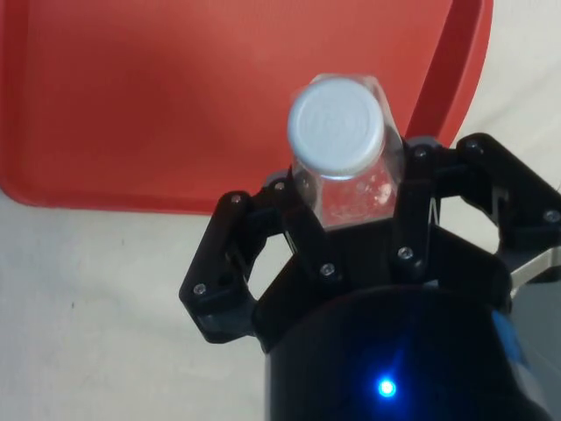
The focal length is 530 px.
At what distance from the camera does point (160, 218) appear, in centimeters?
44.2
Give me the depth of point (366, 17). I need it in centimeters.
43.0
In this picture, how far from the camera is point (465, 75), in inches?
18.1
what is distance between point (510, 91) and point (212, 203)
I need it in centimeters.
31.4
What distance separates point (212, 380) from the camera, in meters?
0.548
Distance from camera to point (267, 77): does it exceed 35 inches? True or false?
False
